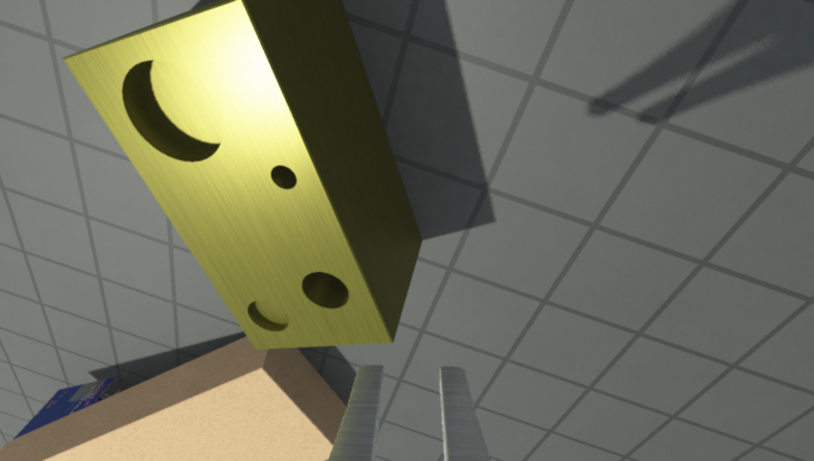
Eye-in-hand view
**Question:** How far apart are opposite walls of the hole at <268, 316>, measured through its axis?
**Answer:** 16 mm

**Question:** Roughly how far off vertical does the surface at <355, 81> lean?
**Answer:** 0 degrees

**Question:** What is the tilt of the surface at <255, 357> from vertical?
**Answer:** 0 degrees

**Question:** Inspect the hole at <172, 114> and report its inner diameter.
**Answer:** 30 mm

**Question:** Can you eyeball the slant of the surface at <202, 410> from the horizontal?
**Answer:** 15 degrees

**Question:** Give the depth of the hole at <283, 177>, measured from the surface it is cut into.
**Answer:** 7 mm

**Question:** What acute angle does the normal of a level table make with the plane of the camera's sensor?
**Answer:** 52 degrees

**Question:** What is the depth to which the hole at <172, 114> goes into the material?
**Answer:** 9 mm

